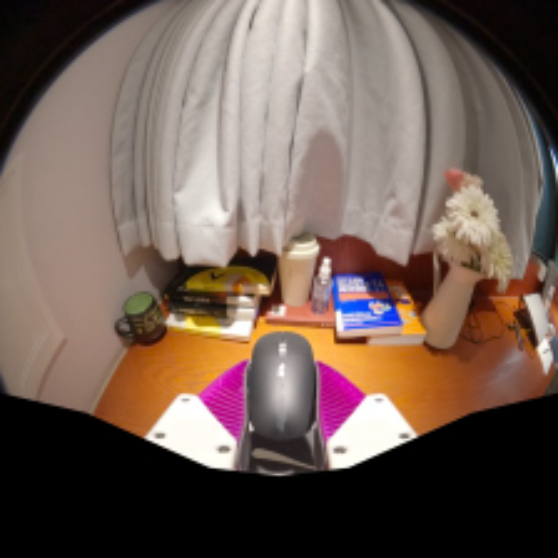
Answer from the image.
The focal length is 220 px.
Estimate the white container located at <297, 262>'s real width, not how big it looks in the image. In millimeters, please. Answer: The white container located at <297, 262> is roughly 71 millimeters across.
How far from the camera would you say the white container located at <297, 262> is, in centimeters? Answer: The distance from the camera to the white container located at <297, 262> is 45.1 centimeters.
